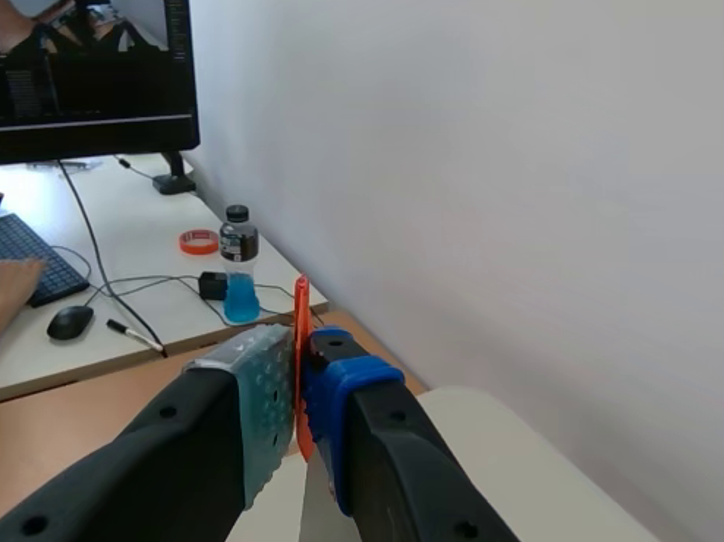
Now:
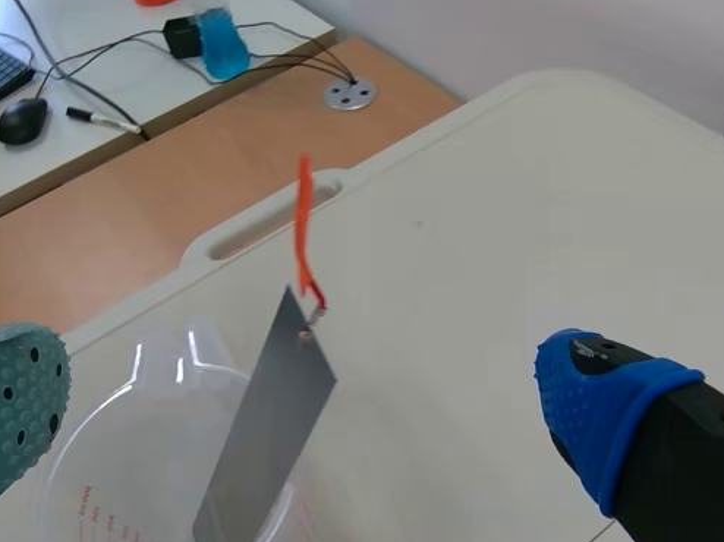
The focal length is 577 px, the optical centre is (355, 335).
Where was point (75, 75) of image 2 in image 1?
[122, 296]
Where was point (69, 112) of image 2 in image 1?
[109, 322]
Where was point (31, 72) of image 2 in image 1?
[86, 285]
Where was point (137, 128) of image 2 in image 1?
[160, 346]
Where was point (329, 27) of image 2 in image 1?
[323, 299]
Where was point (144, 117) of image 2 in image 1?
[167, 339]
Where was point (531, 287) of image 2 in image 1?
hidden
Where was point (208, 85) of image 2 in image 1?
[223, 325]
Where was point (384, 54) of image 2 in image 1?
[361, 328]
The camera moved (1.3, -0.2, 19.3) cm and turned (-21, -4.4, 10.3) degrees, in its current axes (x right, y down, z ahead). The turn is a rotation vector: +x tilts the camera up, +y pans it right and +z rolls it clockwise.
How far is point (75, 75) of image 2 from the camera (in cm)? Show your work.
Same point in image 1: (122, 296)
Lens distortion: small
Without the rotation = (122, 296) rotated by (21, 4.4, -10.3) degrees = (132, 116)
Parallax in x = 132 - 75 = 57 px
Pixels from centre = 132 - 355 = -223 px
Depth = (focal length * move right - pixels from centre * move ahead) / parallax = (577 * 1.3 - (-223) * 19.3) / 57 = (750.1 - (-4303.9)) / 57 = 5054 / 57 = 88.7 cm
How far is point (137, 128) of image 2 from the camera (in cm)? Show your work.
Same point in image 1: (160, 346)
Lens distortion: small
Without the rotation = (160, 346) rotated by (21, 4.4, -10.3) degrees = (186, 163)
Parallax in x = 186 - 137 = 49 px
Pixels from centre = 186 - 355 = -169 px
Depth = (focal length * move right - pixels from centre * move ahead) / parallax = (577 * 1.3 - (-169) * 19.3) / 49 = (750.1 - (-3261.7)) / 49 = 4011.8 / 49 = 81.9 cm
